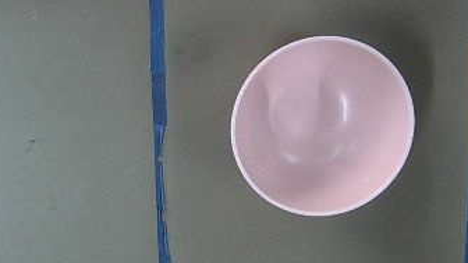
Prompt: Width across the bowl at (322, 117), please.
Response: 117 millimetres.

